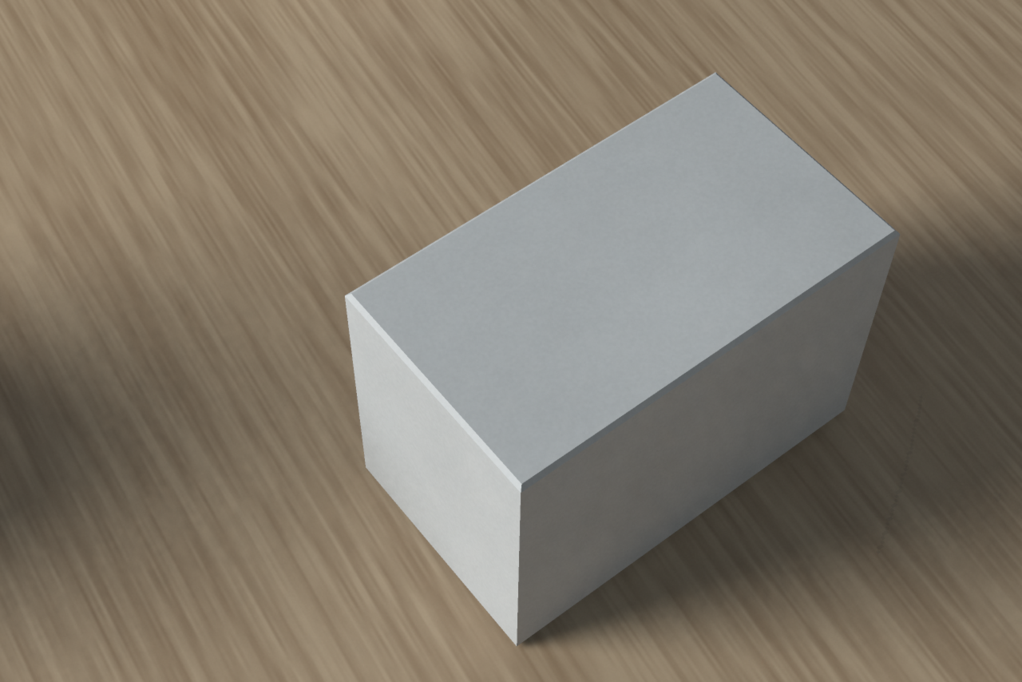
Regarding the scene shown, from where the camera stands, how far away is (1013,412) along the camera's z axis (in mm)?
340

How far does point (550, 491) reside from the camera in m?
0.271

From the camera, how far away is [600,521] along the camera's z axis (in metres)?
0.295

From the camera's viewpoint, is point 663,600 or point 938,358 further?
point 938,358

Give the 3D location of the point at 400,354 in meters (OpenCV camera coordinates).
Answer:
(-0.018, 0.002, 0.278)

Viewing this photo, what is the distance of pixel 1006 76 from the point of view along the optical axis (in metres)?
0.391

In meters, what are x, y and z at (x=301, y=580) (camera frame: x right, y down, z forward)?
(-0.039, 0.044, 0.318)

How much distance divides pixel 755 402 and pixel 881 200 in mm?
86

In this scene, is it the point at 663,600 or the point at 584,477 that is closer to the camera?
the point at 584,477

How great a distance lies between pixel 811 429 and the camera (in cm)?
33.4

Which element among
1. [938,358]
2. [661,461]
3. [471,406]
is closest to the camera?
[471,406]

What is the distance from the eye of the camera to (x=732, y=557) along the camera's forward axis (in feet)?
1.055

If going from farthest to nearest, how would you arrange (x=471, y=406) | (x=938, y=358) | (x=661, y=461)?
(x=938, y=358) → (x=661, y=461) → (x=471, y=406)

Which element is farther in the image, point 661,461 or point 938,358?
point 938,358

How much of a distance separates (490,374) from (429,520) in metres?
0.049

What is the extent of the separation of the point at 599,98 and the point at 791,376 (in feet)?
0.343

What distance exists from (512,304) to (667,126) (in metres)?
0.048

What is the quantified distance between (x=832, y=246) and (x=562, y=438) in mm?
60

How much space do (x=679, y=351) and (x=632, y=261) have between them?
1.9 cm

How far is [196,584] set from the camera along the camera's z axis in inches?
12.51

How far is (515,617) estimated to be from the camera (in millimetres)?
301

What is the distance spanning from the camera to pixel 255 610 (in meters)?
0.315

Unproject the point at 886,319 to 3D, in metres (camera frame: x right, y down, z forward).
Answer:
(0.077, -0.004, 0.353)
